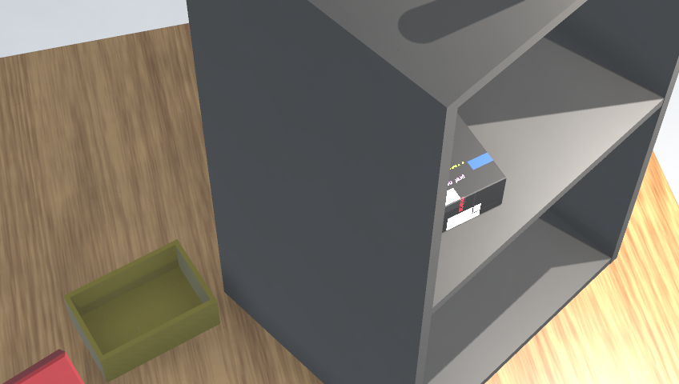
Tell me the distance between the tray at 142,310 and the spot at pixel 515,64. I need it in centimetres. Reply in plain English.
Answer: Between the tray at 142,310 and the spot at pixel 515,64, the distance is 42.4 centimeters.
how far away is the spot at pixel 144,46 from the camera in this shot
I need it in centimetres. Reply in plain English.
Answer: In this image, the depth of the spot at pixel 144,46 is roughly 146.6 centimeters.
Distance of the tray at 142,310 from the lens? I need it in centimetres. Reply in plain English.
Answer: Looking through the camera, the tray at 142,310 is about 128.5 centimeters away.
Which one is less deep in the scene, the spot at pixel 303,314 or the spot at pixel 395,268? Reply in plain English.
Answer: Of the two, the spot at pixel 303,314 and the spot at pixel 395,268, the one nearest the camera is the spot at pixel 395,268.
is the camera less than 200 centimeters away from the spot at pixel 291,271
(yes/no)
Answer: yes
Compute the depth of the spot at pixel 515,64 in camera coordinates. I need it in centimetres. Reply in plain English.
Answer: The image puts the spot at pixel 515,64 at a depth of 112.2 centimeters.
